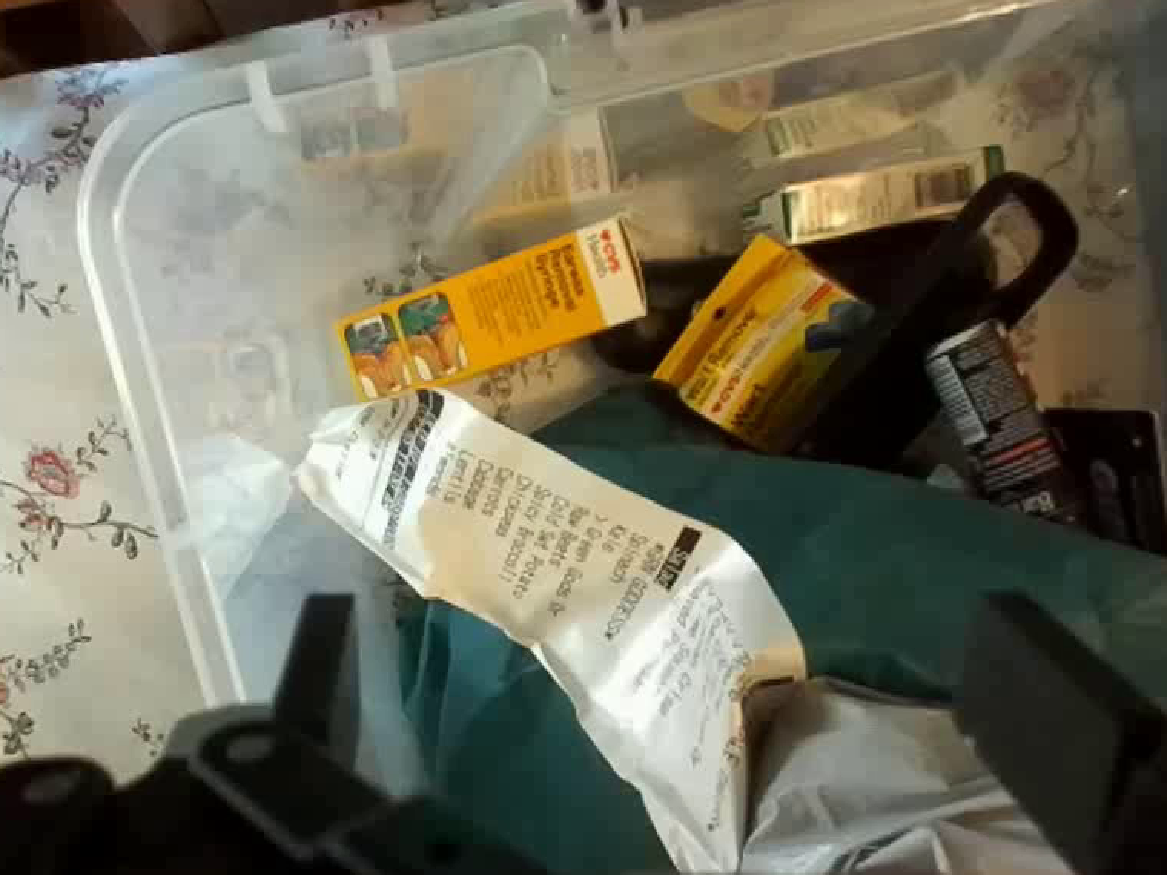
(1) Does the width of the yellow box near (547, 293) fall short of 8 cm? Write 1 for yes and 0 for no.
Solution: 1
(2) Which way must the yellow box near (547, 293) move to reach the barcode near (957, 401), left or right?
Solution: right
